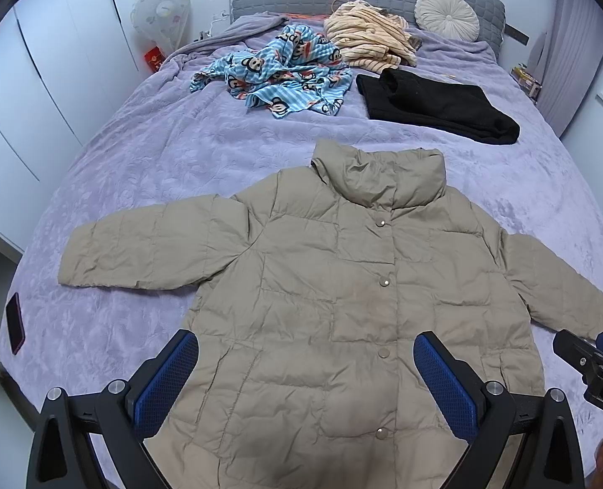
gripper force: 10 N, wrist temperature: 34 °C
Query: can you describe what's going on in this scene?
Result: a puffy tan jacket is spread out on a bed with a lavender cover, and gripper fingers reach in from the bottom of the view. a few other fabrics are piled toward the headboard, including a blue patterned one, a striped one and a folded black one.
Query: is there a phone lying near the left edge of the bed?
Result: yes, there's a dark phone near the left edge of the bed.
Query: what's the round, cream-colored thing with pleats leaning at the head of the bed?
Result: it's a round pleated cushion.
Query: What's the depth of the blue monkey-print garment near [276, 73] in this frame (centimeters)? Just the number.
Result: 60.8
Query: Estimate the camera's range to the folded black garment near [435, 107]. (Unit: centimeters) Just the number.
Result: 55.3
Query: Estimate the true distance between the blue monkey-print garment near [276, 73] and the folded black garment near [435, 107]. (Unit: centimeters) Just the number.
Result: 44.3
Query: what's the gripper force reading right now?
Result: the gripper force is 10 N.
